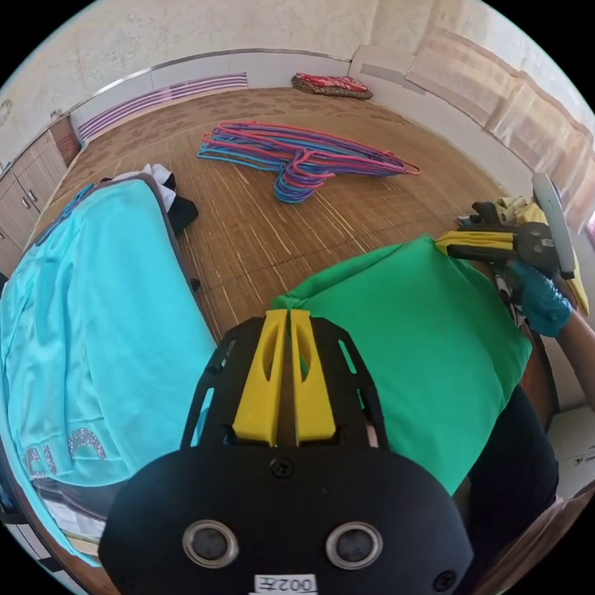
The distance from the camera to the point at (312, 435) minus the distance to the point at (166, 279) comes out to -5.4 inches.
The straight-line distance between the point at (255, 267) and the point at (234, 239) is 2.4 inches.
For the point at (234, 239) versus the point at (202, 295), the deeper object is the point at (234, 239).
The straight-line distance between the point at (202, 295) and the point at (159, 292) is 2.2 inches.
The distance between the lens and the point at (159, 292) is 7.4 inches.
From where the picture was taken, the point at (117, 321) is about 6.1 inches away.
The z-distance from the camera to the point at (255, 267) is 10.3 inches.
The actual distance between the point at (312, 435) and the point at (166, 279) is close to 8.4 inches.
